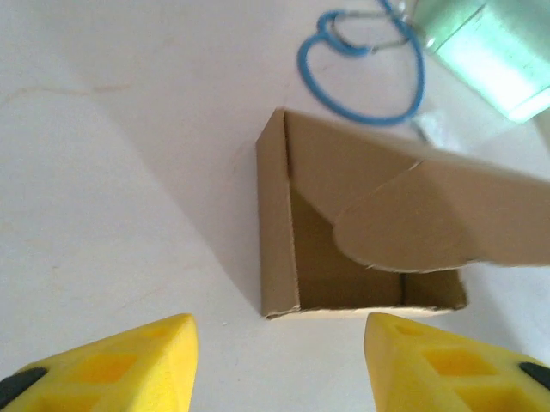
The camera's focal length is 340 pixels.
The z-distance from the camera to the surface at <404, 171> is 134 millimeters.
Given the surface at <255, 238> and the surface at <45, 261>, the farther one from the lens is the surface at <255, 238>.
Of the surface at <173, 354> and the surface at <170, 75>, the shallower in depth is the surface at <173, 354>.
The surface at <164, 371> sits 70 millimeters from the camera.
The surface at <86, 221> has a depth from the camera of 219 millimeters.
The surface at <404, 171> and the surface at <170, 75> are 232 millimeters apart.
